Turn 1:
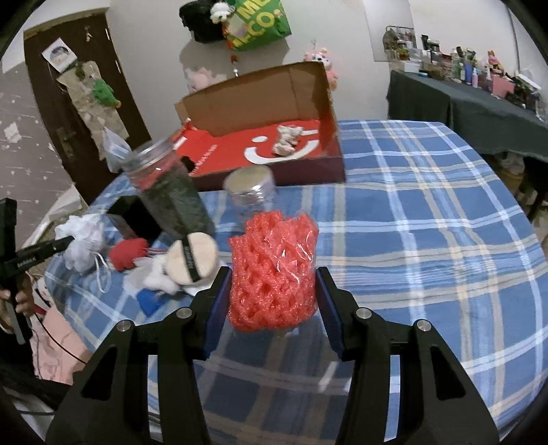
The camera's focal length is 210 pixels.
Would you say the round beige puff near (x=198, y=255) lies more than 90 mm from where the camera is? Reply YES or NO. YES
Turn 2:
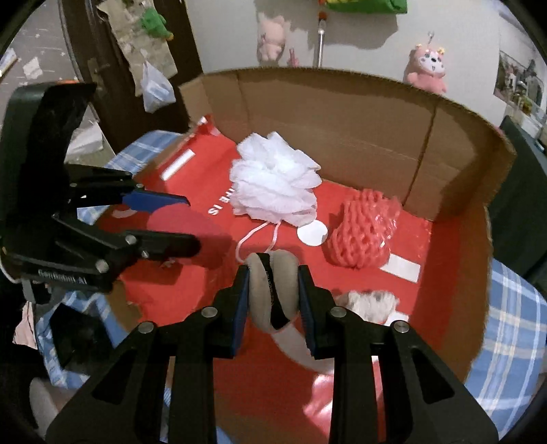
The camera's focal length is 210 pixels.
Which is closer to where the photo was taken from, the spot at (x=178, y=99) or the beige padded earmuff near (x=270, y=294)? the beige padded earmuff near (x=270, y=294)
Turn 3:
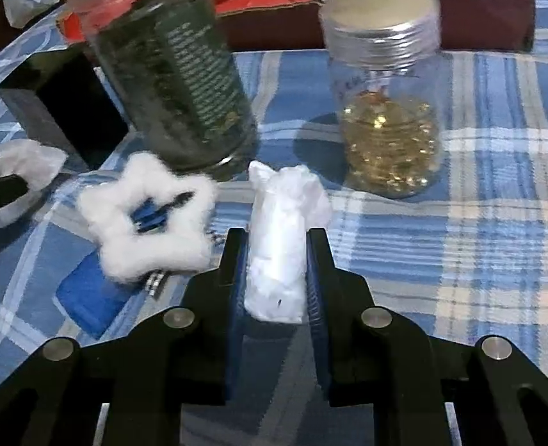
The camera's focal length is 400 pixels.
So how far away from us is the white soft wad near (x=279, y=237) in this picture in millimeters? 111 mm
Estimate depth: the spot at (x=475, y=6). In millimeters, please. 167 mm
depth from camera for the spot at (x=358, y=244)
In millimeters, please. 150 mm
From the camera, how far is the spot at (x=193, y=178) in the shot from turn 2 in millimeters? 264 mm
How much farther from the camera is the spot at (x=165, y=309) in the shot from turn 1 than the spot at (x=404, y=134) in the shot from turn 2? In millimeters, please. 26 mm
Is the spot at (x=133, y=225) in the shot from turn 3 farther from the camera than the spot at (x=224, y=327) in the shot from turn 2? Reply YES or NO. YES
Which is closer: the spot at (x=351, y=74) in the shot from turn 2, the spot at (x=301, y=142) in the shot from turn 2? the spot at (x=351, y=74) in the shot from turn 2
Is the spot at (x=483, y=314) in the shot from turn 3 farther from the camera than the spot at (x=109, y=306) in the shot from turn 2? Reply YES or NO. NO
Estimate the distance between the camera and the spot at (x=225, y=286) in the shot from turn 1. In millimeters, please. 98 mm
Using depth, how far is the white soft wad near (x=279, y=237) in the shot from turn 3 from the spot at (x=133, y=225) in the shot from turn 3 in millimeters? 77 mm
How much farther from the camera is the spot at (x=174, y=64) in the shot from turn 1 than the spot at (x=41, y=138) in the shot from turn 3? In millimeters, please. 831 mm
